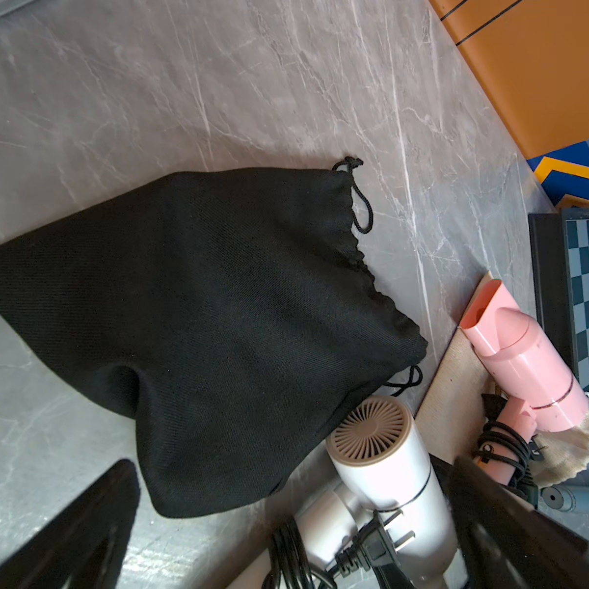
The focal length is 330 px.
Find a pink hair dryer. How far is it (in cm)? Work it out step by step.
Position in the image: (548, 401)
Endpoints: (475, 298), (556, 431)
Size in the image = √((556 - 475)² + (431 - 298)²) = 156 px
Actual size ≈ 16.3 cm
Distance from the camera = focal length × actual size / size in the image = 330 × 16.3 / 156 = 34.5 cm
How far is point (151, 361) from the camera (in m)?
0.152
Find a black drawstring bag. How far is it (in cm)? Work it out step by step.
Position in the image: (195, 299)
Endpoints: (146, 184), (268, 493)
Size in the image = √((268 - 146)² + (493 - 184)²) = 332 px
Actual size ≈ 17.9 cm
Distance from the camera = focal length × actual size / size in the image = 330 × 17.9 / 332 = 17.8 cm
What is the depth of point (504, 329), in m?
0.328
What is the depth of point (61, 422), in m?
0.177
